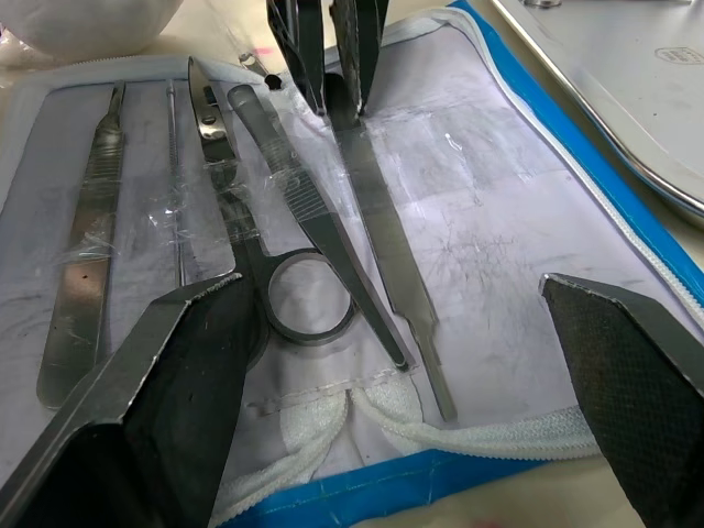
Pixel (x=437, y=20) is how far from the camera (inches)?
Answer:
7.3
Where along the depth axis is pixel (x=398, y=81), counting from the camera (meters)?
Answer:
0.164
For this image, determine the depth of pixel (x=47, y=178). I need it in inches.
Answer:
5.3
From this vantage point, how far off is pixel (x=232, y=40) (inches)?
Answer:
7.9
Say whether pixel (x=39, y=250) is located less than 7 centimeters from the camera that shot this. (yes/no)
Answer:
no
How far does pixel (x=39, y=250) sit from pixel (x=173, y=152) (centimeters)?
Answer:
4.9
